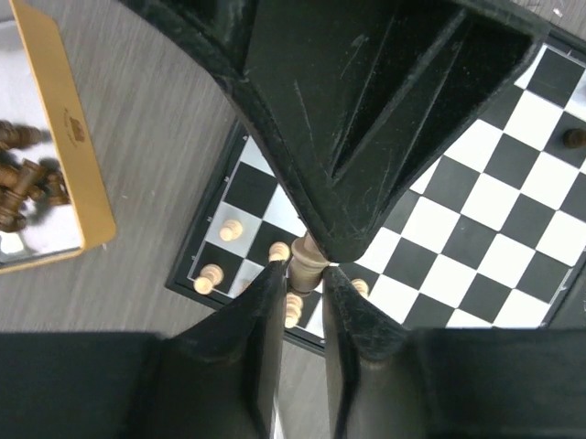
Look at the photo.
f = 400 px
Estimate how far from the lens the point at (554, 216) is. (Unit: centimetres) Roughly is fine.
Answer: 31 cm.
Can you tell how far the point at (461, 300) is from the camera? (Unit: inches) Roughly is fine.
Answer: 13 in.
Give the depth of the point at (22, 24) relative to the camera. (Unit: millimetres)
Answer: 280 mm.
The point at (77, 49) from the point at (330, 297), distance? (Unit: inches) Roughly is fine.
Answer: 13 in.
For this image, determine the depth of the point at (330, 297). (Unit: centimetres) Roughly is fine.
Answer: 11 cm.
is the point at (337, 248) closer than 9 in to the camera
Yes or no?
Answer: Yes.
